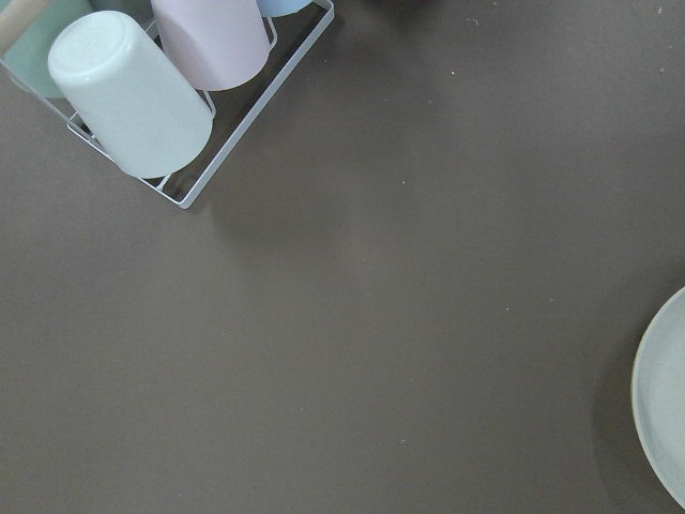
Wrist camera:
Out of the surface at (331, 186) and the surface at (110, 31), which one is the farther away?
The surface at (331, 186)
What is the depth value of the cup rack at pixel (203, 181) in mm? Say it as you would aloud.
Four hundred thirty millimetres
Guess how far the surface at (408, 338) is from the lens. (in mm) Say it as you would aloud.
Three hundred ninety-eight millimetres
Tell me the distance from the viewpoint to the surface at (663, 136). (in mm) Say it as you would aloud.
Four hundred nineteen millimetres
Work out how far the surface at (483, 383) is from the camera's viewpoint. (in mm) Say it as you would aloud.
Three hundred eighty-eight millimetres
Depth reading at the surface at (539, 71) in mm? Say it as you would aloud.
Four hundred thirty-six millimetres
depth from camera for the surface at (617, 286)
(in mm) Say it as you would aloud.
Three hundred ninety-seven millimetres
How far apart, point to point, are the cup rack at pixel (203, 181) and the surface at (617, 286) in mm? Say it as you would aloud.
Three hundred fifty-two millimetres
